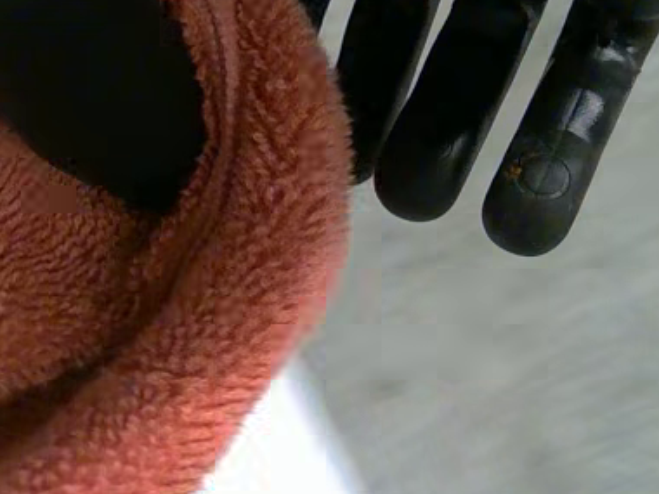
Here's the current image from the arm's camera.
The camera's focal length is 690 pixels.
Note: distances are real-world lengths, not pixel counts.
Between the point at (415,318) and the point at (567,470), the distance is 179 millimetres.
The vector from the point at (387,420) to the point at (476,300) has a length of 138 millimetres.
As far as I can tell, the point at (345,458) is 586 millimetres from the camera.
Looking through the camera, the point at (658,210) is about 551 millimetres away.
